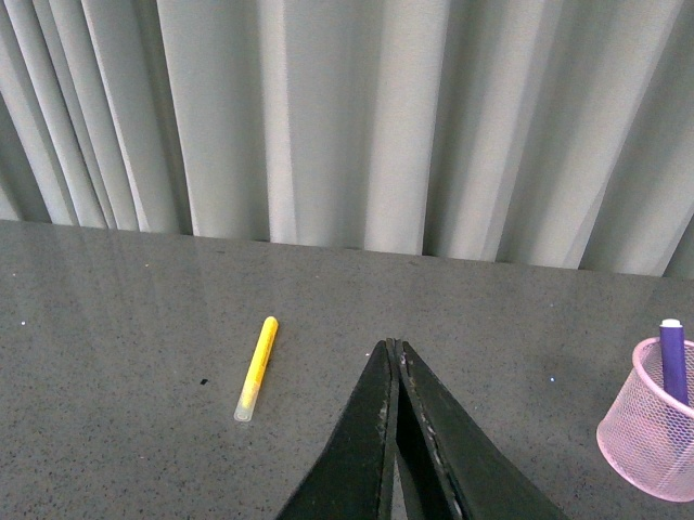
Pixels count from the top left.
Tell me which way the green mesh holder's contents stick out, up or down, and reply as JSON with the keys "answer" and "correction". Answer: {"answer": "up", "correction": "The mesh holder is pink, not green."}
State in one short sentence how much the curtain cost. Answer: I can't tell the curtain's cost from a photo.
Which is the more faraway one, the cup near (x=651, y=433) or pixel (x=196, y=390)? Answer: Pixel (x=196, y=390), I'd say.
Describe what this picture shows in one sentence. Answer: A dark gripper reaches over a speckled grey surface with a yellow stick-like object lying on it and a pink mesh holder containing a purple marker-like object at the right, in front of a pale grey curtain.
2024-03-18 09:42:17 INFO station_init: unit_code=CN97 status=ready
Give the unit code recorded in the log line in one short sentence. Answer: The unit code is CN97.
